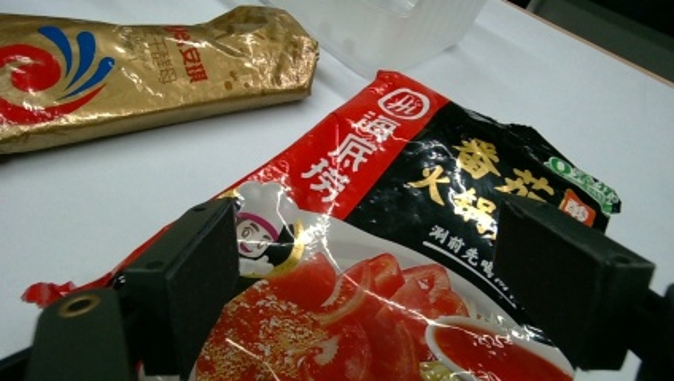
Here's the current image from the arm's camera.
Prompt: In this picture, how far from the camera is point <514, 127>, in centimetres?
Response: 19.6 cm

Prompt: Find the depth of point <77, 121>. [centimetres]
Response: 16.1 cm

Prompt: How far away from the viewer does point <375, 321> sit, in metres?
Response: 0.121 m

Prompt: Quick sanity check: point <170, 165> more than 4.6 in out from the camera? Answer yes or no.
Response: Yes

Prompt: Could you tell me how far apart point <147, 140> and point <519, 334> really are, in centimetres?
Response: 19.3 cm

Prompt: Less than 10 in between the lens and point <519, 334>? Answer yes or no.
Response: Yes

